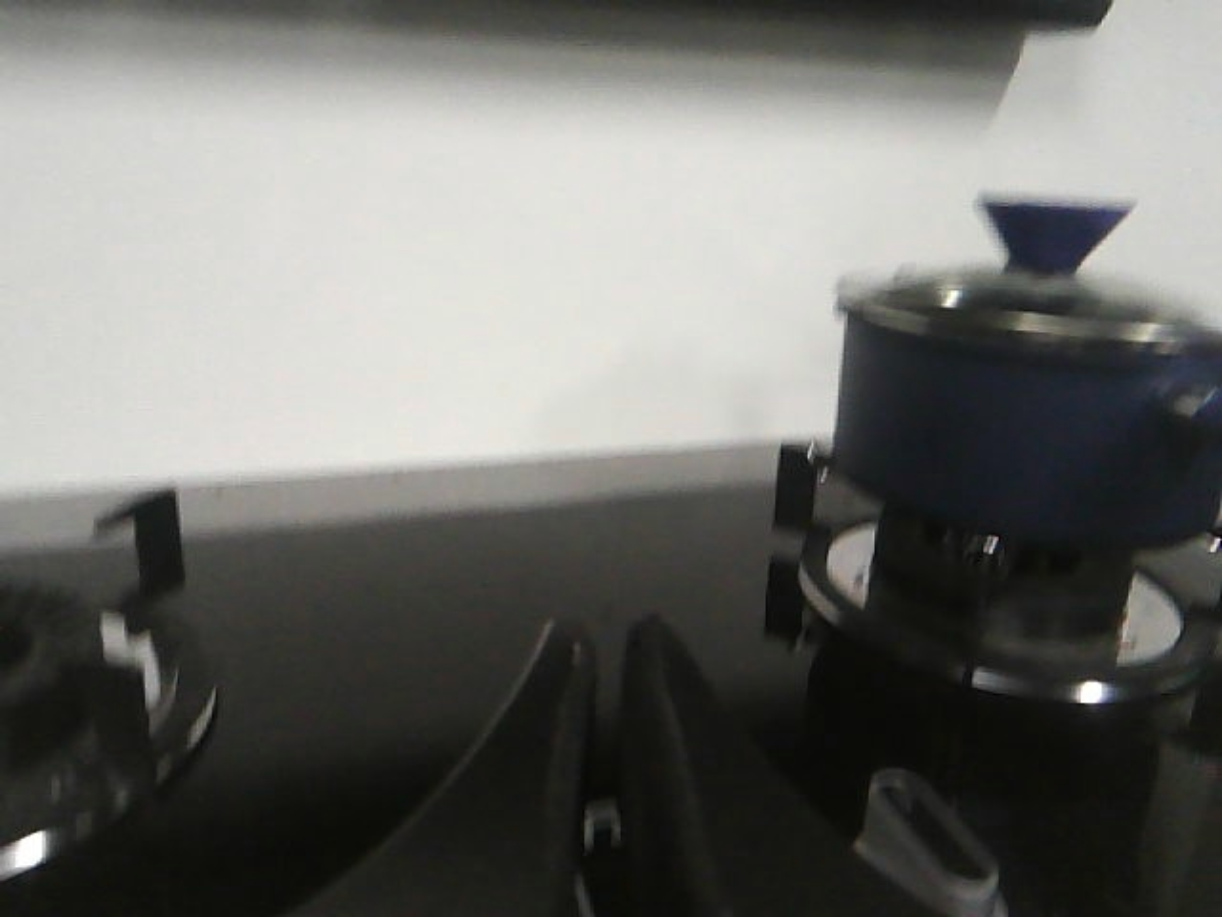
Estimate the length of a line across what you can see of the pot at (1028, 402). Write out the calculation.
Real size: about 13.2 cm
Edges: (1025, 541), (1035, 205)
Size in pixels = sqrt((1035 - 1025)^2 + (541 - 205)^2) = 336 px
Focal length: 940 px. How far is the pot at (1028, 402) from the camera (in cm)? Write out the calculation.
Depth = focal length * real size / size in pixels = 940 * 13.2 / 336 = 36.9 cm
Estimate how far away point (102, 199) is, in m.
0.510
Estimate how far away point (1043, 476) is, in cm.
34.6
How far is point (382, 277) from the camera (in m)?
0.571
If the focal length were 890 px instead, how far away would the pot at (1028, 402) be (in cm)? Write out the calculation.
Depth = focal length * real size / size in pixels = 890 * 13.2 / 336 = 35.0 cm
